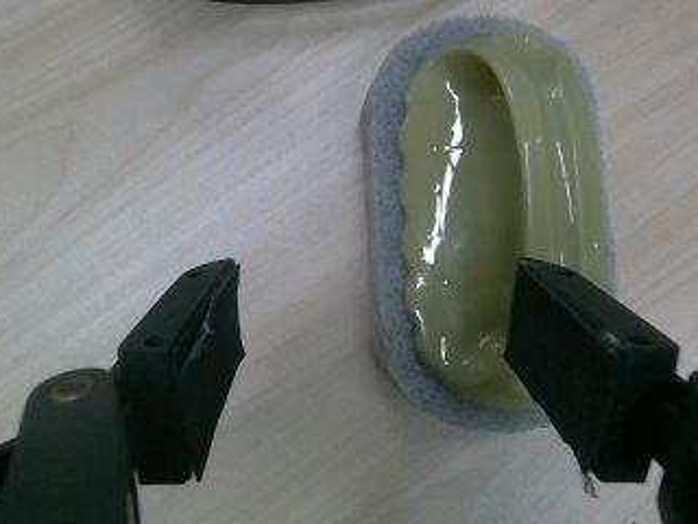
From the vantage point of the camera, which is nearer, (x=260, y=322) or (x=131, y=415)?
(x=131, y=415)

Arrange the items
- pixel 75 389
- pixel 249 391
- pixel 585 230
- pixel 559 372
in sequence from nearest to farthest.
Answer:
1. pixel 75 389
2. pixel 559 372
3. pixel 585 230
4. pixel 249 391

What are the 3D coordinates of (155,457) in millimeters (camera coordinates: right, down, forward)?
(-29, 30, 70)

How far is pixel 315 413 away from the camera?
0.164 meters

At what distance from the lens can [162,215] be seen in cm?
16.2

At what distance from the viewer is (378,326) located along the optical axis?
0.530ft

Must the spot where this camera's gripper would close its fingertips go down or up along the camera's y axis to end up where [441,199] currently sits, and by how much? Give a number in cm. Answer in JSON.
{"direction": "up", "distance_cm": 2.5}

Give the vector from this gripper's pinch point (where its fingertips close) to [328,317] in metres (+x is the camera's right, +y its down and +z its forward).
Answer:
(-0.013, 0.013, 0.054)

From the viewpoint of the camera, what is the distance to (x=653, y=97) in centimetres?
19.1

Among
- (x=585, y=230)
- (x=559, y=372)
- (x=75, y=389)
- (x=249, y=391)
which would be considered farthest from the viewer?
(x=249, y=391)

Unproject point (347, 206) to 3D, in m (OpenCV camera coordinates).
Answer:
(-0.001, -0.020, 0.171)

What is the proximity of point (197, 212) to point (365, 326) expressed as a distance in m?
0.071

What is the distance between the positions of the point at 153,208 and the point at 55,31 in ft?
0.238

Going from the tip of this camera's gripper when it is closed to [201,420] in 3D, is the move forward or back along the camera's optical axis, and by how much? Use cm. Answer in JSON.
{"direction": "back", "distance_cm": 3.6}

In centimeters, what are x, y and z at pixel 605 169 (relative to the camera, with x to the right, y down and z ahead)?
(9.9, -3.6, 18.6)

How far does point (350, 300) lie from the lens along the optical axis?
168 millimetres

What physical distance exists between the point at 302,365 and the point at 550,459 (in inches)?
3.82

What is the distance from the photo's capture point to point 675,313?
18.5 cm

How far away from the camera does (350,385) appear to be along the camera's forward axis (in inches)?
6.55

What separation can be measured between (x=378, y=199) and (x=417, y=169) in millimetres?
16

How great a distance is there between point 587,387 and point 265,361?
110 millimetres

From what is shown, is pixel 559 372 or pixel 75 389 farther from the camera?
pixel 559 372

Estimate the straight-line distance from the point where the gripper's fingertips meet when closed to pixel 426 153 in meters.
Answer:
0.055

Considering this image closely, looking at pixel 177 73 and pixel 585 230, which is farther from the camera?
pixel 177 73

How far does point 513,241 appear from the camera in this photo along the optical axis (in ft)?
0.457

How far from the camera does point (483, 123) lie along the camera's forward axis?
0.143 meters

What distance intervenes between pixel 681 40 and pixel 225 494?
0.806 ft
